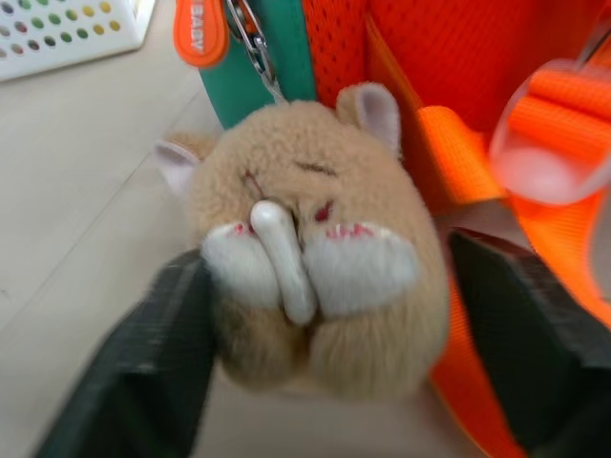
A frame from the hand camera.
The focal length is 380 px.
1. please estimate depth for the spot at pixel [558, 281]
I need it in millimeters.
Roughly 69 millimeters
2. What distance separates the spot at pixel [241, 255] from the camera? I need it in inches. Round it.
Roughly 3 inches
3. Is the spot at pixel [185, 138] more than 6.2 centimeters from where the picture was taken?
Yes
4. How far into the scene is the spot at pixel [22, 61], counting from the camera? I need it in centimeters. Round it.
Roughly 35 centimeters
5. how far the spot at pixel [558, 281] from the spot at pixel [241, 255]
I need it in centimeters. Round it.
Roughly 6 centimeters
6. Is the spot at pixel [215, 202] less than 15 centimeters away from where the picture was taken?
Yes
